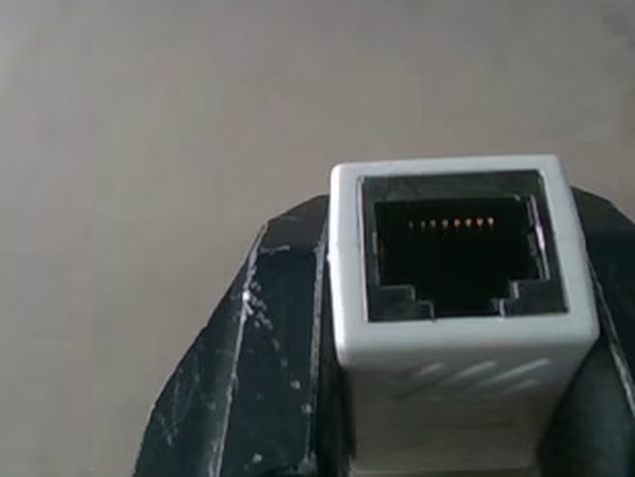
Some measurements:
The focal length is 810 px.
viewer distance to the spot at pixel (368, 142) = 120 millimetres.
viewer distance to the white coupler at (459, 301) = 77 millimetres.
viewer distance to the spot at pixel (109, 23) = 135 millimetres.
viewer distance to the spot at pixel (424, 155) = 118 millimetres.
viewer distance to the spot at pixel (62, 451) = 97 millimetres.
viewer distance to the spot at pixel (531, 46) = 128 millimetres.
